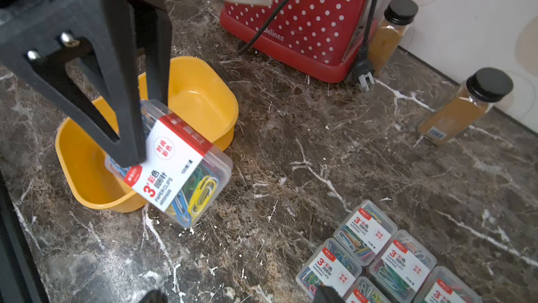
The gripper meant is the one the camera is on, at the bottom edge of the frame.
Which way is the red white-dotted toaster at (303, 27) from the gripper, left or right?
Right.
What's the remaining forward stroke to the red white-dotted toaster at (303, 27)? Use cm.
Approximately 35.8 centimetres.
Should the arm shift up or down, in the image from its camera, to be aimed at the red white-dotted toaster at (303, 27)?
Up.
